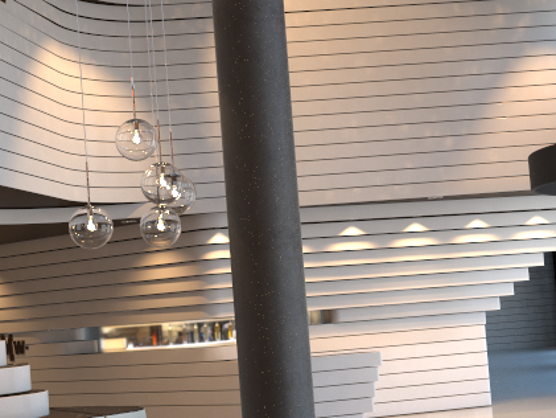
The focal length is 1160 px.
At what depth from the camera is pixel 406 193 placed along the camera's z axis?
1395 cm

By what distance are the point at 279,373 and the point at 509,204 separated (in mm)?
9662

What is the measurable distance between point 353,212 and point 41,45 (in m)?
4.31

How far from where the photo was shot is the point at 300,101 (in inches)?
553

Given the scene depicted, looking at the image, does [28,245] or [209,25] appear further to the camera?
[28,245]

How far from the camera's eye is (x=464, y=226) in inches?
589

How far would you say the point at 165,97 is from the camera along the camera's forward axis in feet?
45.7

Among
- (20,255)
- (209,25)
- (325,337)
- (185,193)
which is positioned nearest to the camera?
(185,193)

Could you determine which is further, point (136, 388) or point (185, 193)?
point (136, 388)

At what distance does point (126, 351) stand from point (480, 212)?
5.11 metres

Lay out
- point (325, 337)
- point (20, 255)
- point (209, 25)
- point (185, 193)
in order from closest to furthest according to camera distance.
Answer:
point (185, 193), point (209, 25), point (325, 337), point (20, 255)

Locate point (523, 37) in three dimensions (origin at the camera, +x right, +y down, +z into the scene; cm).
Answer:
(298, -207, 1420)

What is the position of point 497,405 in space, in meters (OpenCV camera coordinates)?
(2.93, 2.62, 15.51)

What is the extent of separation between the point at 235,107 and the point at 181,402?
31.0 ft

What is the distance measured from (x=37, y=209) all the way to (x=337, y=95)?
3.80m

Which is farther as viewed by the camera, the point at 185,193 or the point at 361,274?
the point at 361,274

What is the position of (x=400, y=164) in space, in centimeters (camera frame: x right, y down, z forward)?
(147, -53, 1399)

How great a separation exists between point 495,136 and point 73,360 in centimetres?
647

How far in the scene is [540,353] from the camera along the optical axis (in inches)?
1064

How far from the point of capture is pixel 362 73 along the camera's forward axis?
554 inches

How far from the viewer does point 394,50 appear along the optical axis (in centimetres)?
1411

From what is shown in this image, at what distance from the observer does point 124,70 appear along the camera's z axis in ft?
45.5

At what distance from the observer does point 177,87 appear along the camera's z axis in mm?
13937
